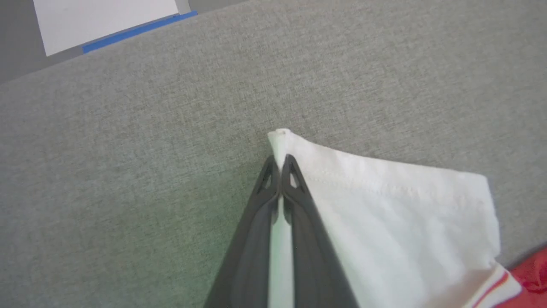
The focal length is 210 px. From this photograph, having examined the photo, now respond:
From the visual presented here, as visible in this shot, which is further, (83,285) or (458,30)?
(458,30)

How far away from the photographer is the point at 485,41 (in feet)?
0.427

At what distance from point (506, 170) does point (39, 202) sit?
0.279 meters

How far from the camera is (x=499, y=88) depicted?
127mm

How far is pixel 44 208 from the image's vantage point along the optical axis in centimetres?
10.9

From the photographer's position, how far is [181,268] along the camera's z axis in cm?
11.3

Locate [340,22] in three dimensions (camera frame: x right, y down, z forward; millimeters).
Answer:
(42, -75, 126)

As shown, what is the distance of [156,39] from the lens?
0.391 ft

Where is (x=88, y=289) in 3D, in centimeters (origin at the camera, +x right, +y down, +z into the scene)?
(-10.1, 7.9, 10.9)

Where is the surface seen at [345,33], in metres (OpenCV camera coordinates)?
(0.044, -0.068, 0.125)

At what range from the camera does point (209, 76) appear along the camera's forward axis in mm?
119

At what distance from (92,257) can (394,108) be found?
192 millimetres

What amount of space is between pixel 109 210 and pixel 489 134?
0.232m

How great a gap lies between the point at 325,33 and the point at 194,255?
148mm

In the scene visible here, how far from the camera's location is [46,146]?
4.39 inches

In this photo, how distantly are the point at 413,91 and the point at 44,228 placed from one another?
0.743ft

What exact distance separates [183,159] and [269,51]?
0.256ft

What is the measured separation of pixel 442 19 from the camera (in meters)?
0.130

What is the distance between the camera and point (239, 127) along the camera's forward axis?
0.118 meters
